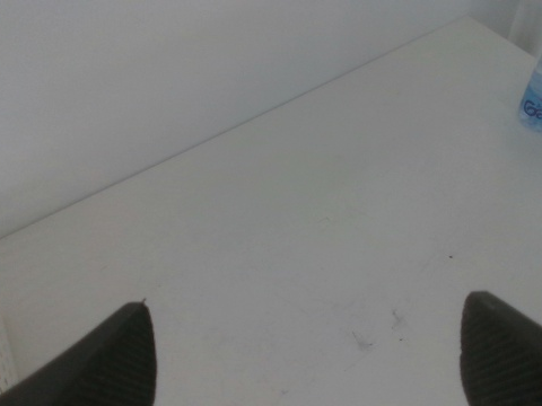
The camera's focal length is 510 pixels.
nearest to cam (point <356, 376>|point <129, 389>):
Point <129, 389>
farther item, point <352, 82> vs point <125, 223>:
Point <352, 82>
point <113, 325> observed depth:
10 centimetres
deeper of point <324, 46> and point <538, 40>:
Point <538, 40>
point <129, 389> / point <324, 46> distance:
71 centimetres
